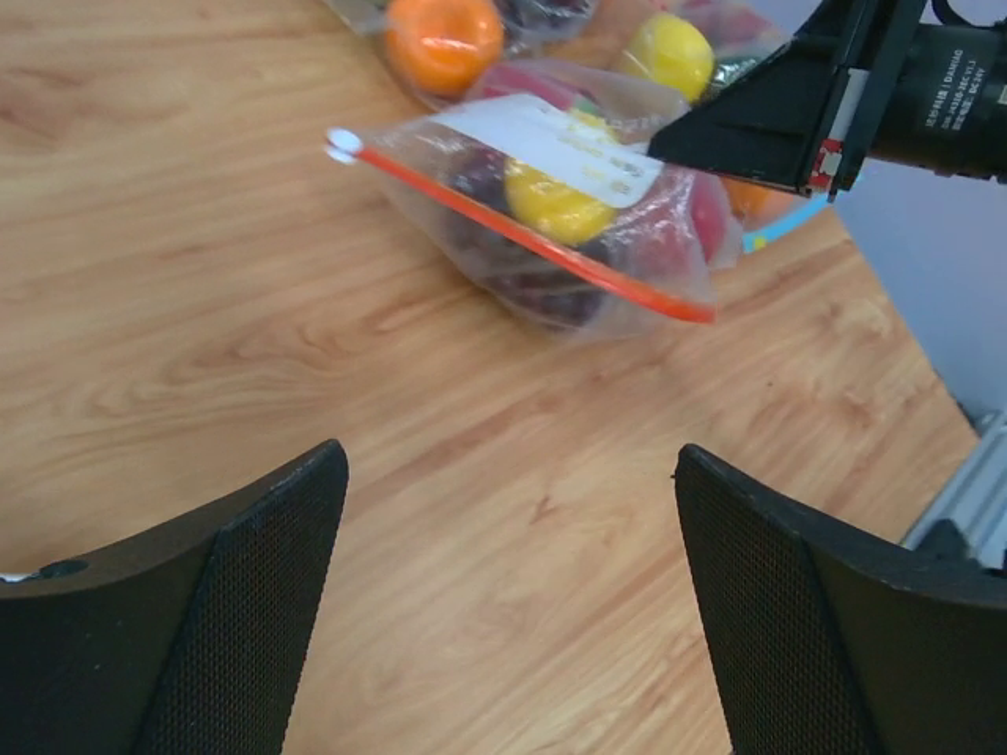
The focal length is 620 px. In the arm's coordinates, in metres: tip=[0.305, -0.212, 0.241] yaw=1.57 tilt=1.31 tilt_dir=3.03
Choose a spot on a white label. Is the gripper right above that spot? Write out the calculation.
White label: pixel (523, 126)
Spot straight below the gripper: (349, 573)
Gap right in the image ≈ 0.042 m
Gap up in the image ≈ 0.215 m
Image right, in the arm's axes = (cos(yaw), sin(yaw)) = (cos(1.57), sin(1.57)) = (0.001, 1.000)
Image up, in the arm's axes = (-sin(yaw), cos(yaw)) = (-1.000, 0.001)
Move = gap right * image right + gap up * image up = 0.042 * (0.001, 1.000) + 0.215 * (-1.000, 0.001) = (-0.215, 0.042) m
New position = tip + move = (0.305, -0.212) + (-0.215, 0.042) = (0.090, -0.170) m
Length of the move = sqrt((-0.215)^2 + 0.042^2) = 0.219 m
Lined up (within 0.02 m)? 0.219 >= 0.02, so no
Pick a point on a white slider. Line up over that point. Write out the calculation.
White slider: pixel (343, 145)
Spot straight below the gripper: (349, 573)
Gap right in the image ≈ -0.045 m
Gap up in the image ≈ 0.183 m
Image right, in the arm's axes = (cos(yaw), sin(yaw)) = (cos(1.57), sin(1.57)) = (0.001, 1.000)
Image up, in the arm's axes = (-sin(yaw), cos(yaw)) = (-1.000, 0.001)
Move = gap right * image right + gap up * image up = -0.045 * (0.001, 1.000) + 0.183 * (-1.000, 0.001) = (-0.183, -0.045) m
New position = tip + move = (0.305, -0.212) + (-0.183, -0.045) = (0.122, -0.257) m
Length of the move = sqrt((-0.183)^2 + (-0.045)^2) = 0.188 m
Already lined up (within 0.02 m)? 0.188 >= 0.02, so no
